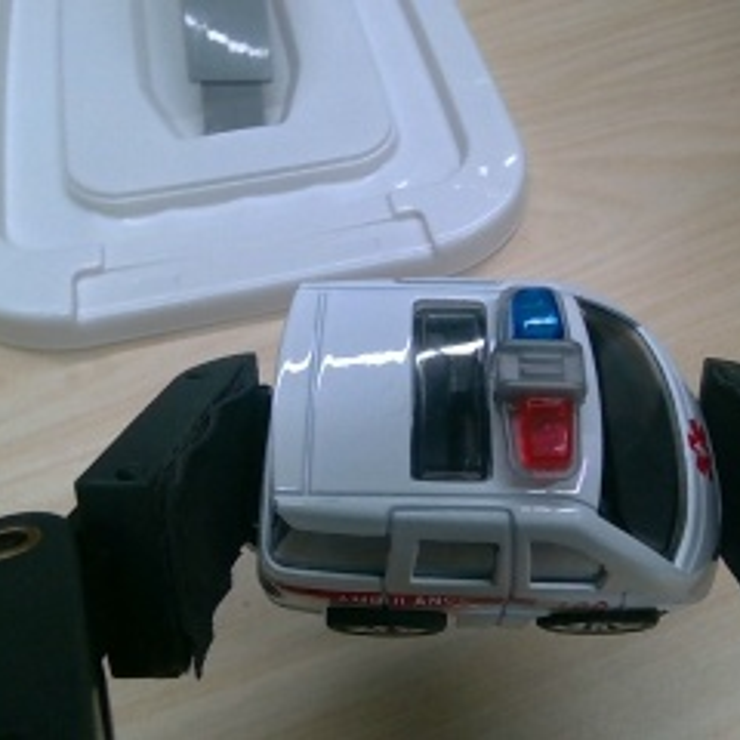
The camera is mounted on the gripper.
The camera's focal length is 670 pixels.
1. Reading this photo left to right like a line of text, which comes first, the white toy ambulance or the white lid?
The white lid.
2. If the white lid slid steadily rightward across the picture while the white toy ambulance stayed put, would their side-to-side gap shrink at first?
Yes.
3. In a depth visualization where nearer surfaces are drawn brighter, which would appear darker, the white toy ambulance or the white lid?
The white lid.
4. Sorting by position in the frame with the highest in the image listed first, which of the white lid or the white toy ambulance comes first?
The white lid.
